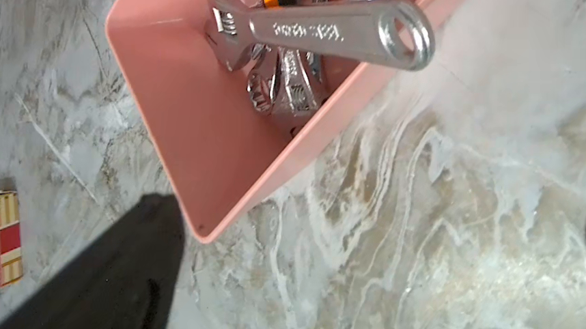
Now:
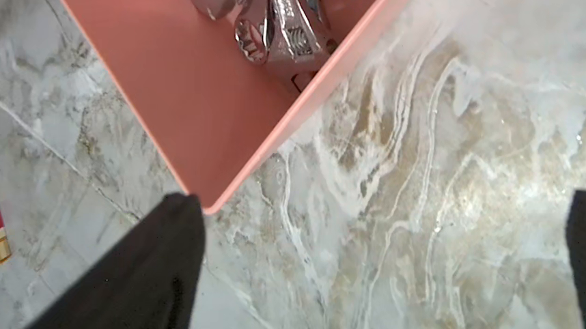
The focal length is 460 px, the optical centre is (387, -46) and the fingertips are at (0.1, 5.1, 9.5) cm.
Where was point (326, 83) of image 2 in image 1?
[315, 137]
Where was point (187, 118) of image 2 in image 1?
[197, 156]
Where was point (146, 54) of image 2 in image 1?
[171, 94]
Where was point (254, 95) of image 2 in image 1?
[258, 142]
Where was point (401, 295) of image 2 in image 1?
out of view
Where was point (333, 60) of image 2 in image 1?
[318, 116]
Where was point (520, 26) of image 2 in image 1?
[488, 104]
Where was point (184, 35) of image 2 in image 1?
[204, 82]
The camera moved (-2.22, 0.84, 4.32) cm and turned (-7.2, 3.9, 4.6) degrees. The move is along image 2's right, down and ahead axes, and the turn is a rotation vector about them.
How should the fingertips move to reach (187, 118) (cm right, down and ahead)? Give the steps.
Same point in image 1: (197, 156)
Lens distortion: small
Corrected for the turn = (197, 156) rotated by (7.2, -3.9, -4.6) degrees = (184, 110)
Parallax in y = 110 − 118 = -8 px, too small to triangulate
Depth ≈ 24.3 cm
Right of the camera ≈ -10.6 cm
Down from the camera ≈ 8.1 cm
From the fingertips = (right, down, depth) − fingertips = (-10.6, 8.1, 24.3) − (0.1, 5.1, 9.5) = (-10.7, 3.0, 14.8) cm
Would closing now pinch that exact spot? no
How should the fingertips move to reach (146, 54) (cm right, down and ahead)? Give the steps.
Same point in image 1: (171, 94)
Lens distortion: small
Corrected for the turn = (171, 94) rotated by (7.2, -3.9, -4.6) degrees = (149, 54)
Parallax in x = 149 − 146 = 3 px, too small to triangulate
Depth ≈ 25.8 cm
Right of the camera ≈ -13.6 cm
Down from the camera ≈ 5.2 cm
From the fingertips = (right, down, depth) − fingertips = (-13.6, 5.2, 25.8) − (0.1, 5.1, 9.5) = (-13.7, 0.1, 16.3) cm
Would closing now pinch that exact spot? no
